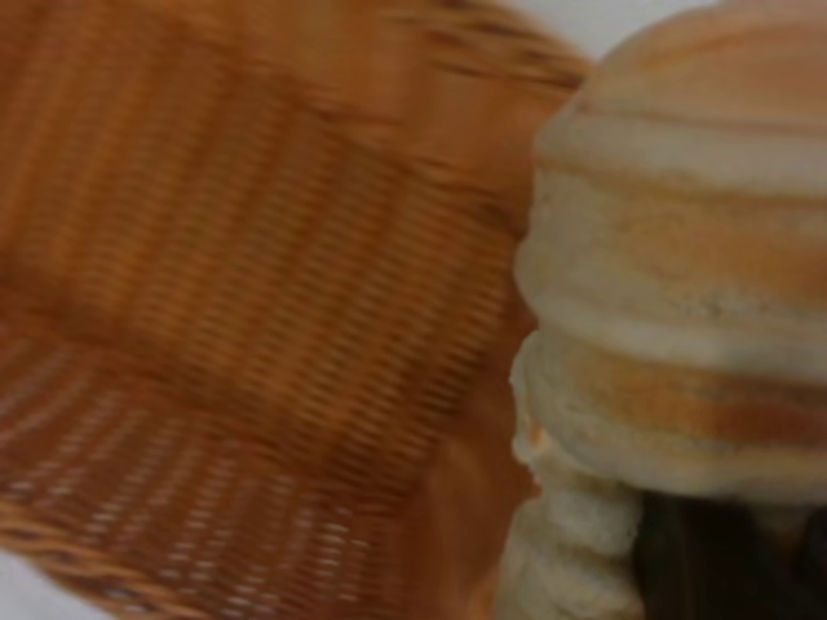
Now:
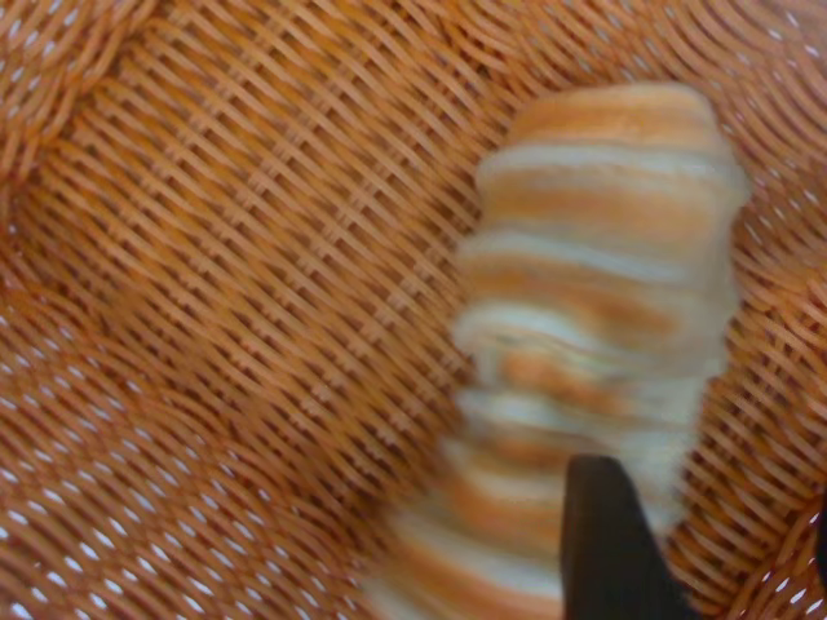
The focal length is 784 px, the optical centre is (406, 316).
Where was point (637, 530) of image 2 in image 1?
on the gripper
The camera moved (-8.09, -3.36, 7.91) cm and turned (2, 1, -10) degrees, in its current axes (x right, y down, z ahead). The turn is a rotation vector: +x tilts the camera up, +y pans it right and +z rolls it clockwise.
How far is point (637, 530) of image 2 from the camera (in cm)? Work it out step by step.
Match in image 1: it moves with the camera, so can't triangulate
Estimated depth ~ 9.9 cm
